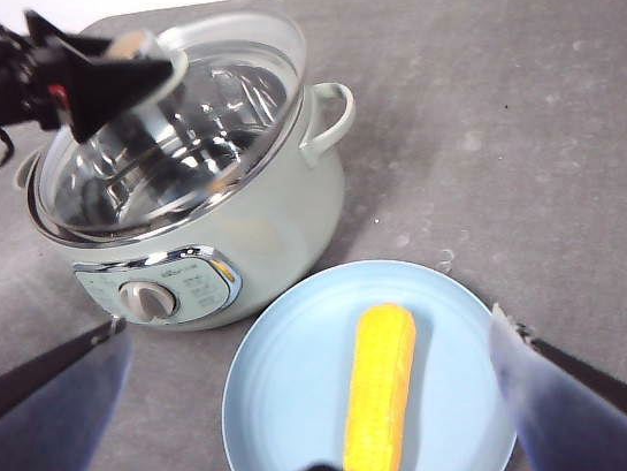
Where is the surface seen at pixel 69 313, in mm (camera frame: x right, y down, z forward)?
(-238, 76, 509)

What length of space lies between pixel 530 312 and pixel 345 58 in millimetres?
407

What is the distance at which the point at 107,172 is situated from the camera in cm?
48.0

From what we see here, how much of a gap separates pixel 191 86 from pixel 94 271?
21.3cm

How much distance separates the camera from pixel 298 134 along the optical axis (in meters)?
0.370

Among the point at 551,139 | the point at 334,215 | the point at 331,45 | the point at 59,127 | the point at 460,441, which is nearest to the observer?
the point at 460,441

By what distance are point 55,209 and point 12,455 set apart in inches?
14.15

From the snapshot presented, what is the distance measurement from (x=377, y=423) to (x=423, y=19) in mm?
518

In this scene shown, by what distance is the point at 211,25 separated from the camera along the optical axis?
0.476 metres

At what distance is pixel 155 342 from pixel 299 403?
15.3 centimetres

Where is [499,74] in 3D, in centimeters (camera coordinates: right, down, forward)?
(19.3, -16.7, 53.7)

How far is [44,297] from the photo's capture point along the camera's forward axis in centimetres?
53.5

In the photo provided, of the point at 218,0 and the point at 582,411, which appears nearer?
the point at 582,411

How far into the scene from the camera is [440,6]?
0.653 m

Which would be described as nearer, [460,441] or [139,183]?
[460,441]

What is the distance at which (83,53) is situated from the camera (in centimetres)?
37.8

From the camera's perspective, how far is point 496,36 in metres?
0.579

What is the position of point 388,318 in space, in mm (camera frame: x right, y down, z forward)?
(51, 57, 355)

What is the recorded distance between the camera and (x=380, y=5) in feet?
2.303

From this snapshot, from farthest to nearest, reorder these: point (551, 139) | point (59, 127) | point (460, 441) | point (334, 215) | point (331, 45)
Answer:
1. point (331, 45)
2. point (551, 139)
3. point (334, 215)
4. point (59, 127)
5. point (460, 441)

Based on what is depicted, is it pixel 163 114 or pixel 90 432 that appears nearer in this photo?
pixel 90 432

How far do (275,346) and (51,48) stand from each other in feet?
0.852

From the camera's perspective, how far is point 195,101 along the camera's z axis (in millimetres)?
501
